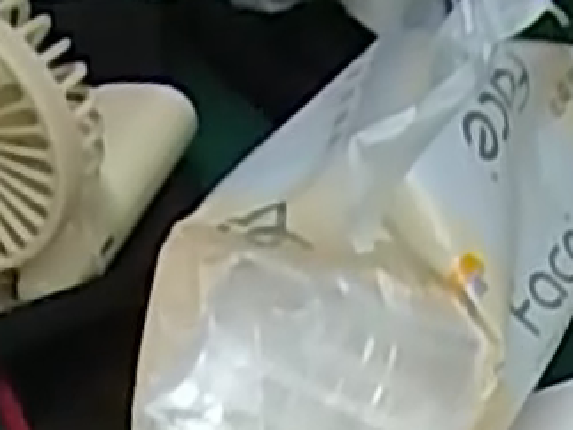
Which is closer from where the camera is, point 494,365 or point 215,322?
point 494,365

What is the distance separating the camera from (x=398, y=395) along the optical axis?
0.351 m

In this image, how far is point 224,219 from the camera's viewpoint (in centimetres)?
37.5

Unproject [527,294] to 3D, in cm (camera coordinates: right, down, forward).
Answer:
(7.0, 2.3, 39.4)

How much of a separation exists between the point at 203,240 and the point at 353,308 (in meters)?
0.046

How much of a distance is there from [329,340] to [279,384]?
18 millimetres

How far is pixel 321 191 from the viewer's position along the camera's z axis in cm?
38.0

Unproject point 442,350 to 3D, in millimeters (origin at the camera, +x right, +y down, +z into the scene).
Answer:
(40, 34, 345)

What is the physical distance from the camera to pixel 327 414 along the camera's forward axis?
36.3cm

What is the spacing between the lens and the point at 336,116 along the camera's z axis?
41.5 centimetres

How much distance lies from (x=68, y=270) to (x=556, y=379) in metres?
0.165

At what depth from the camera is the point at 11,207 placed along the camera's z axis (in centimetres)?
41.6

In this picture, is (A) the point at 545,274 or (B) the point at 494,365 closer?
(B) the point at 494,365

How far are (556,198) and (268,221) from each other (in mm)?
98

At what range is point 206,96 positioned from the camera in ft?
1.749

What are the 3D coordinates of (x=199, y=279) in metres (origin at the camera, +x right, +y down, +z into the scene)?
(-0.024, 0.018, 0.381)

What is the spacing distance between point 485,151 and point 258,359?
0.085 m

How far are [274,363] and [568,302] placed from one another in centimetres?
9.4

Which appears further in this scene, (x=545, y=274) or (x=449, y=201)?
(x=545, y=274)

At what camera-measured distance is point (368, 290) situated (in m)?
0.371

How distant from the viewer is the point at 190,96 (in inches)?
20.71
